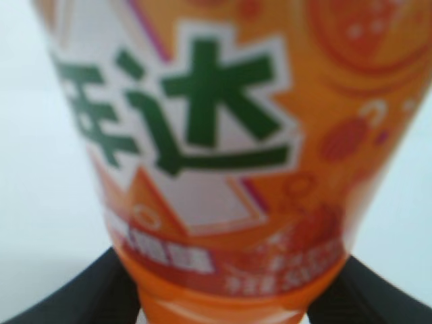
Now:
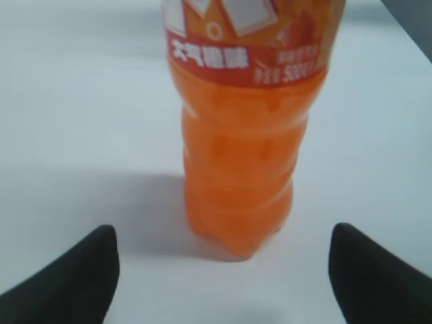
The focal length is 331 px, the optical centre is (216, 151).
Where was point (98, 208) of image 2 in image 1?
out of view
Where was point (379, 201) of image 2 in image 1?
out of view
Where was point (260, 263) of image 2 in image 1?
out of view
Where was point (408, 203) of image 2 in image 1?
out of view
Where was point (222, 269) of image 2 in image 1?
out of view
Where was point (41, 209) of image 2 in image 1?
out of view
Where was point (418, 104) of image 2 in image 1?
out of view
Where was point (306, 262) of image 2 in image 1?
out of view
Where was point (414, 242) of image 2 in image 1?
out of view
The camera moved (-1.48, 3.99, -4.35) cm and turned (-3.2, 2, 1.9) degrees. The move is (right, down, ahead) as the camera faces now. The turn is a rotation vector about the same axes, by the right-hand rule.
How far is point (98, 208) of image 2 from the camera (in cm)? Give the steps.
Match in image 1: out of view, so can't triangulate
Depth by eye ≈ 19.1 cm
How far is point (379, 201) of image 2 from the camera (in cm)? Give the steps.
Match in image 1: out of view, so can't triangulate
Depth by eye ≈ 20.2 cm
